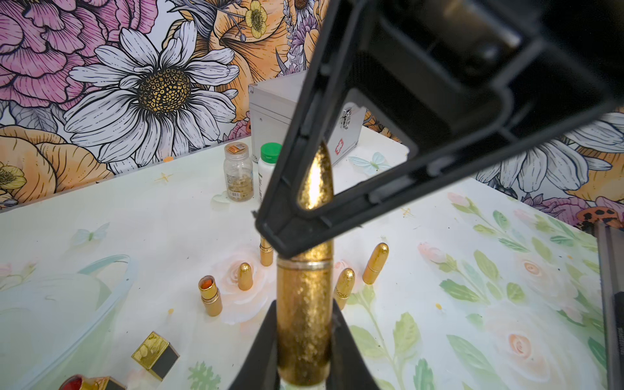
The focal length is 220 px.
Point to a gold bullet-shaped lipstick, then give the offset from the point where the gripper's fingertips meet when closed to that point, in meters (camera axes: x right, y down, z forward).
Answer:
(304, 321), offset (-0.001, -0.013, -0.030)

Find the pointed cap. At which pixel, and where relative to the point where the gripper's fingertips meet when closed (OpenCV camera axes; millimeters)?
[315,182], offset (3, -52, -26)

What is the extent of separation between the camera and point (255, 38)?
525 mm

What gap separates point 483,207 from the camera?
1.567ft

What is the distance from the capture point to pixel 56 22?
31.9 centimetres

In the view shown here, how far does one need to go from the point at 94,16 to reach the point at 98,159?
0.23 metres

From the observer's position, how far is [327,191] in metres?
0.07

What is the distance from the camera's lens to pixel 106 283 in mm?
287

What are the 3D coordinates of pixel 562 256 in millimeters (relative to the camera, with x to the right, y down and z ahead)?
(465, 116, 396)

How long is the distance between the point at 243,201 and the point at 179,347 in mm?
228

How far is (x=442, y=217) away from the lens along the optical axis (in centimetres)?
44.2

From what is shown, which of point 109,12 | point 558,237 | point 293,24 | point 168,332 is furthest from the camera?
point 293,24

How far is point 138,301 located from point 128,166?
1.068 ft

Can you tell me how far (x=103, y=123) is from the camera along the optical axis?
1.358 feet

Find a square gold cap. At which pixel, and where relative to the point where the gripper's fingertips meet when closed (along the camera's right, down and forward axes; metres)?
[156, 354], offset (-0.140, 0.096, 0.111)

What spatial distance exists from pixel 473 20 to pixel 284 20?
2.065ft

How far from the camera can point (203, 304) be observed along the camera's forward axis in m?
0.25

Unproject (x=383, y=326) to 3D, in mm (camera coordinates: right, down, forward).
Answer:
(99, 165, 279)

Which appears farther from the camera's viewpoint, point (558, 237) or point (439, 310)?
point (558, 237)

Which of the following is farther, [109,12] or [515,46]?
[109,12]
